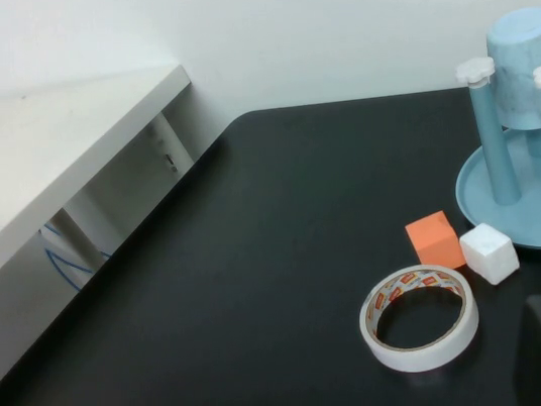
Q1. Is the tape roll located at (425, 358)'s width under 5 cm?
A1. nope

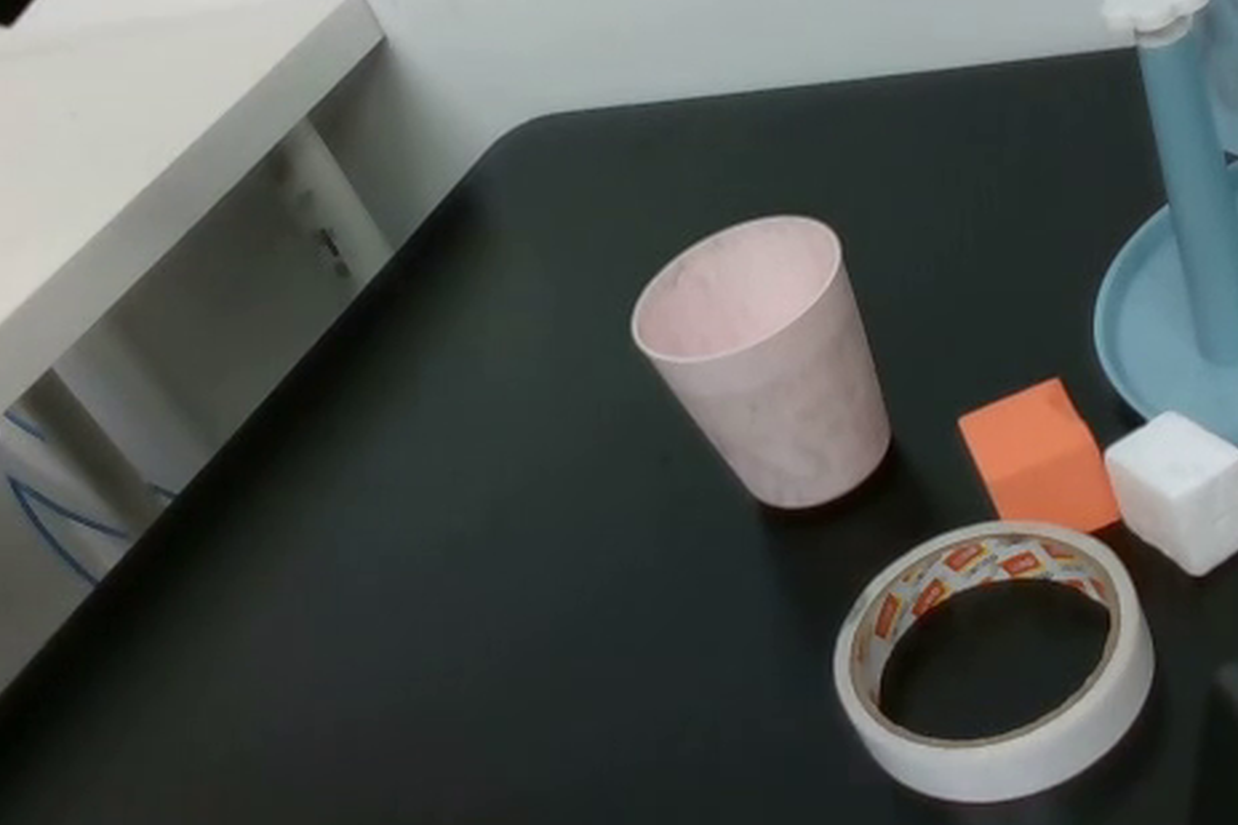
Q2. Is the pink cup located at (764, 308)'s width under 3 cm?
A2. nope

